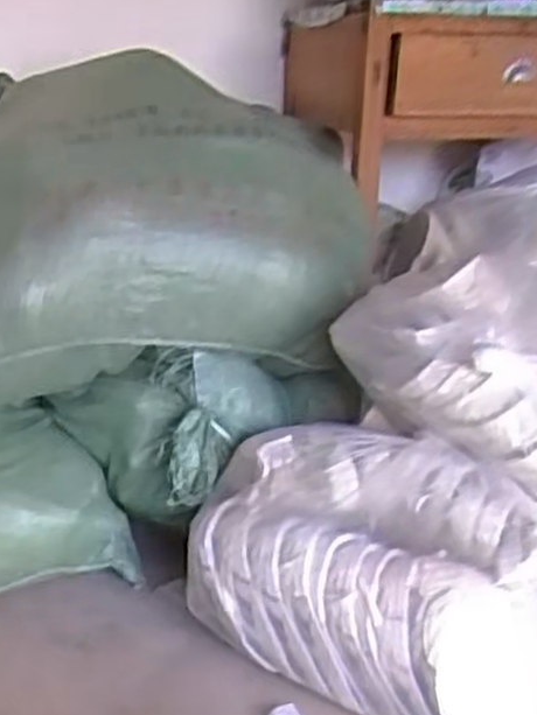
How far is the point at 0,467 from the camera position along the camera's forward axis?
127.7 centimetres

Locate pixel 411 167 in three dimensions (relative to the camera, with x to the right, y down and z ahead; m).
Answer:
(0.313, -0.417, 2.203)

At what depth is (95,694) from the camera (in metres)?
1.10

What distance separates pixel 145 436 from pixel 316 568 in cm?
36.7

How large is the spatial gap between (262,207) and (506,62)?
496 mm

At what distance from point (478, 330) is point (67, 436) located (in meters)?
0.65

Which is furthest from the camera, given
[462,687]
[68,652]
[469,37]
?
[469,37]

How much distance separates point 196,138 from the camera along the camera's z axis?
1.42m

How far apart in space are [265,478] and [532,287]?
408 millimetres

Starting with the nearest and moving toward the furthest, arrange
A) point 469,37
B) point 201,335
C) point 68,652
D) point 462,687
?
point 462,687, point 68,652, point 201,335, point 469,37

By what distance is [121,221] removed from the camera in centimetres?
129.4

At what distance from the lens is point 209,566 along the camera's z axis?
1.16 meters

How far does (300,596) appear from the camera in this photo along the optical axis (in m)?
1.06

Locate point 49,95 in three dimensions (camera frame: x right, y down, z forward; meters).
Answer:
(-0.368, -0.434, 1.601)

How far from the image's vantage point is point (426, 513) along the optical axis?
1.04m

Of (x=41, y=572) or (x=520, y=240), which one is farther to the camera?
(x=520, y=240)

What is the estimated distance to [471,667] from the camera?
992mm

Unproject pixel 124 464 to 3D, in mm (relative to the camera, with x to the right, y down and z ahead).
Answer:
(-214, 159, 1363)

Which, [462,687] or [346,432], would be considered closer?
[462,687]

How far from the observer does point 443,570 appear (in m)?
1.03

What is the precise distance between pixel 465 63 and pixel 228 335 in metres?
0.59

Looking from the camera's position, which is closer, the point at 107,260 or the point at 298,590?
the point at 298,590

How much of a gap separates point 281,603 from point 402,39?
0.92 meters
